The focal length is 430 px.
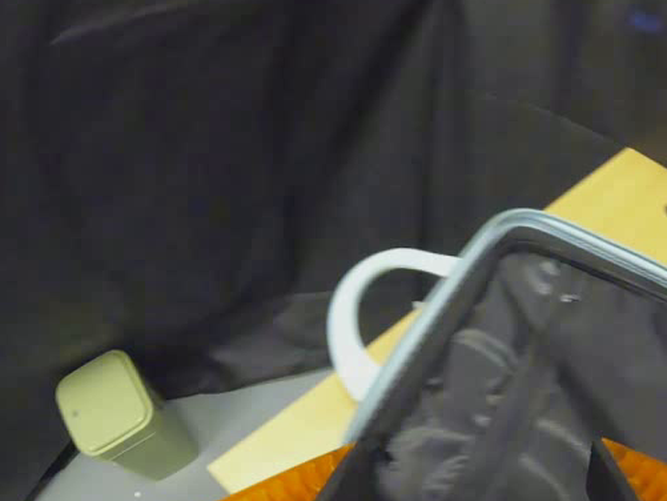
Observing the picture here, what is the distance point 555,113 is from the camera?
64.5 centimetres

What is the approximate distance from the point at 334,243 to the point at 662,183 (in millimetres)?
637

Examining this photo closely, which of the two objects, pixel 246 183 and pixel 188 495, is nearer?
pixel 246 183

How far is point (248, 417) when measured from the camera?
3.212 ft

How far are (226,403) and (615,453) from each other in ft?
3.433

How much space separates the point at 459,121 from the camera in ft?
2.505

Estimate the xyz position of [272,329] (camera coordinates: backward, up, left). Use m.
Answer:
(-0.982, -0.203, 0.150)

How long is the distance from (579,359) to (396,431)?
0.145 meters

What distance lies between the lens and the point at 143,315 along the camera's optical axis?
2.523ft

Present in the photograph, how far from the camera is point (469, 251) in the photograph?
31.5 centimetres

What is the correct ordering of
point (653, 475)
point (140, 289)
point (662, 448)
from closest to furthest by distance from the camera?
1. point (653, 475)
2. point (662, 448)
3. point (140, 289)

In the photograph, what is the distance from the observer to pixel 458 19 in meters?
0.618

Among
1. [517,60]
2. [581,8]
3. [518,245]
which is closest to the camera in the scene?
[518,245]

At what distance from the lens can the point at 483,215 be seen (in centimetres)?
88.7

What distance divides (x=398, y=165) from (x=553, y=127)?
0.302 meters

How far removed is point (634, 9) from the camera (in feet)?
1.400

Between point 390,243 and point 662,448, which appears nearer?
point 662,448

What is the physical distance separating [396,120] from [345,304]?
0.547 meters

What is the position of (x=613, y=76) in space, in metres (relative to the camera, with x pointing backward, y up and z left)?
(-0.525, 0.337, -0.416)

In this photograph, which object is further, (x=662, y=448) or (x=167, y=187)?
(x=167, y=187)

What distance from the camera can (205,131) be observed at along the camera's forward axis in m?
0.581

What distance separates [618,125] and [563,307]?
1.620 ft

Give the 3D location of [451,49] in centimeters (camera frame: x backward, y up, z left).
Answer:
(-66.0, 40.6, -17.7)
